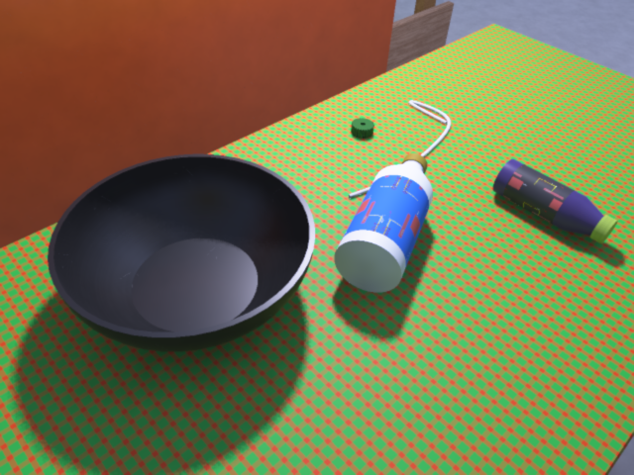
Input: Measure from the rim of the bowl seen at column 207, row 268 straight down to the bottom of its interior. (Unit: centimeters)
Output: 7.2
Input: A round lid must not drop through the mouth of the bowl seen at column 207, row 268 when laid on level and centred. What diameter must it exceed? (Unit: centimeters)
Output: 22.6
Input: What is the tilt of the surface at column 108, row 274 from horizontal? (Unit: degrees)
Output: 41
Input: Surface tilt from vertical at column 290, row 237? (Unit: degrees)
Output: 36
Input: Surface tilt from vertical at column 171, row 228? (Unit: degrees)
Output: 53
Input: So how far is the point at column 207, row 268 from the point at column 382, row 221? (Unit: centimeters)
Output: 18.6
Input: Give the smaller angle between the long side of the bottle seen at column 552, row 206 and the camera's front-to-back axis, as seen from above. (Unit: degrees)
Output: 46
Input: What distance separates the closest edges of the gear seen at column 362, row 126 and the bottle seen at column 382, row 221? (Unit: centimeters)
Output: 10.4
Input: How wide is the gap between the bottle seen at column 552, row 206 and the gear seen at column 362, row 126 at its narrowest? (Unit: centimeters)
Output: 18.5
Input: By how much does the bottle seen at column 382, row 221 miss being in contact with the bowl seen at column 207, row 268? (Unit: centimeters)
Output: 2.8
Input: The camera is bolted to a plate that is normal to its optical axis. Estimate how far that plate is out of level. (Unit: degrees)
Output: 46
